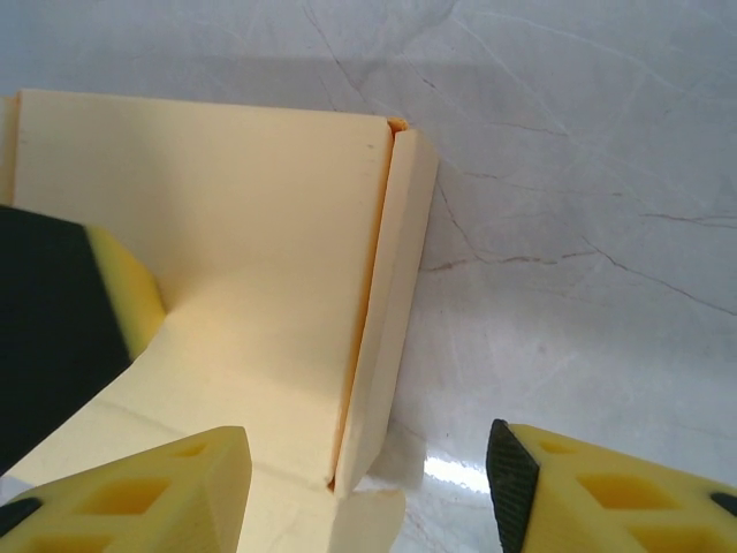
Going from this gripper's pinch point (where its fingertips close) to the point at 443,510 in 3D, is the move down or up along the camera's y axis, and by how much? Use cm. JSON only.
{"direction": "down", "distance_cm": 4.7}

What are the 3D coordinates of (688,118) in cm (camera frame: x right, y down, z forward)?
(9.1, -4.5, 12.6)

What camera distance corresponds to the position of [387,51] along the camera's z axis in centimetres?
15.4

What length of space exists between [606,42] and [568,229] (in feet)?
0.18

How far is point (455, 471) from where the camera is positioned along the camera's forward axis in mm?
156

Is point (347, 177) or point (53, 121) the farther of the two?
point (53, 121)

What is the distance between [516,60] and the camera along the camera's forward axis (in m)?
0.14

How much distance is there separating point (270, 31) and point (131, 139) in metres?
0.07

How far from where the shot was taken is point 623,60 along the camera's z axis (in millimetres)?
130

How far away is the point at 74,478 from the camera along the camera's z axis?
0.223 feet

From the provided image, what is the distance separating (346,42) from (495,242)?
0.289 feet

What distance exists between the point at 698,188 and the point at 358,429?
0.12 metres

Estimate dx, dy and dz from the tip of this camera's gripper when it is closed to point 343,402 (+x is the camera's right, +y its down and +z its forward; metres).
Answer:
(-0.007, -0.001, 0.031)

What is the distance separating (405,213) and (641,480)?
0.08 metres

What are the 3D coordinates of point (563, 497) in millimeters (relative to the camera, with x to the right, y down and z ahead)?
(28, 30, 62)

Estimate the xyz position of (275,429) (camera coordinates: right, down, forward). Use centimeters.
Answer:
(-2.5, 4.4, 13.0)

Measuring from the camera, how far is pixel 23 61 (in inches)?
8.51

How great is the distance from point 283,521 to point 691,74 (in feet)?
0.56

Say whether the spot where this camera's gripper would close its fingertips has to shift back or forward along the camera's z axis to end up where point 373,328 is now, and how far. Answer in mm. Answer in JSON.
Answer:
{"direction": "forward", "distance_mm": 30}

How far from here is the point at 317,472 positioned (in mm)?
127

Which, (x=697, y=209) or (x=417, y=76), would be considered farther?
(x=417, y=76)

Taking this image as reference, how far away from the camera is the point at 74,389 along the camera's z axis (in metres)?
0.10

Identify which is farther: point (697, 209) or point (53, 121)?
point (53, 121)

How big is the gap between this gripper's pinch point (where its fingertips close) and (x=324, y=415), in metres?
0.04

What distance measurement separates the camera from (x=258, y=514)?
134 mm
